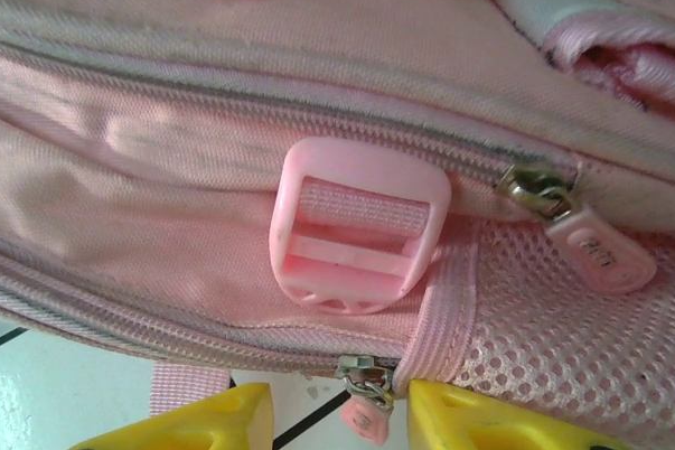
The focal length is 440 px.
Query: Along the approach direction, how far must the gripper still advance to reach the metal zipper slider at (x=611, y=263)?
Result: 0.8cm
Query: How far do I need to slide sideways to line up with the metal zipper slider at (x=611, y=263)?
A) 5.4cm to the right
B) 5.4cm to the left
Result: A) 5.4cm to the right
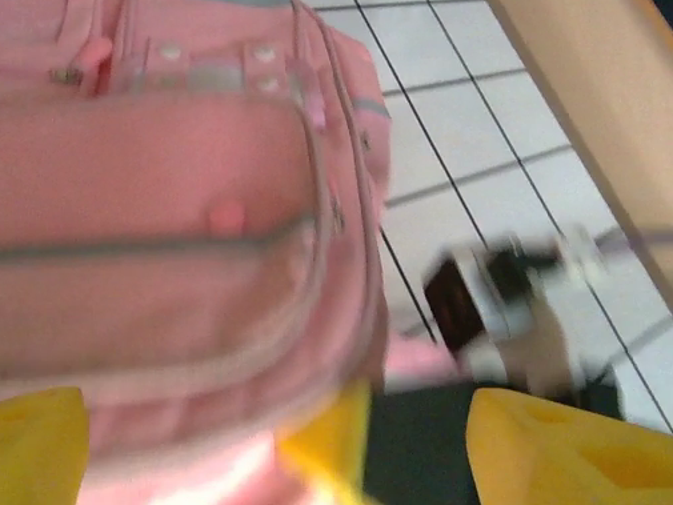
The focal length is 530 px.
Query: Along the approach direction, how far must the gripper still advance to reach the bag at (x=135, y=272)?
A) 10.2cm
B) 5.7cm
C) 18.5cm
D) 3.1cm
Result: A) 10.2cm
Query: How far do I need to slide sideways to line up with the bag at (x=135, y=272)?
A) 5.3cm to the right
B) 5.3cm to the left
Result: B) 5.3cm to the left
